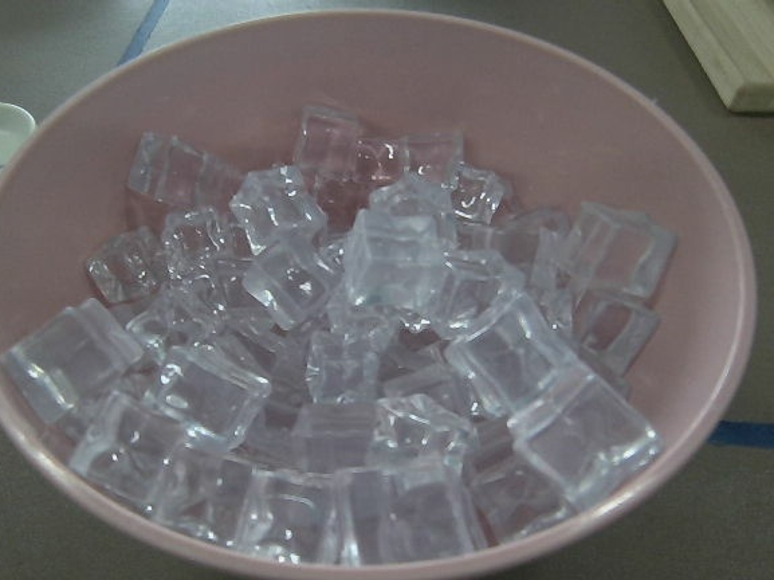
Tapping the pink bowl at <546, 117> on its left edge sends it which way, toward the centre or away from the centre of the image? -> Away from the centre.
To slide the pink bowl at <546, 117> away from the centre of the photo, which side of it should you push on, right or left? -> Left.
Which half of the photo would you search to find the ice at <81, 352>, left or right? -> Left.
